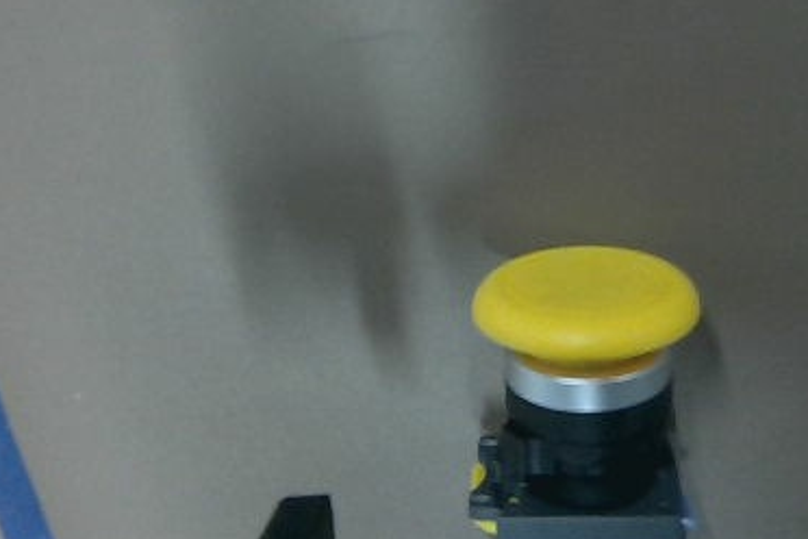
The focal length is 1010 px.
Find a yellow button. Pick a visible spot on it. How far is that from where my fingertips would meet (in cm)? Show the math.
Where the fingertips would meet: pixel (633, 513), depth ≈ 16.0 cm
Yellow button: pixel (572, 305), depth ≈ 16.1 cm
Forward = object depth − fingertip depth = 16.1 − 16.0 = 0.1 cm
Right of the fingertips ≈ -1.0 cm
Down from the fingertips ≈ -3.3 cm
Total distance = √(forward² + right² + down²) = √(0.1² + (-1.0)² + (-3.3)²) = 3.4 cm
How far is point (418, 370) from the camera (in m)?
0.195
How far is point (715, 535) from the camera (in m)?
0.200
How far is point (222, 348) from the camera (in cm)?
19.5
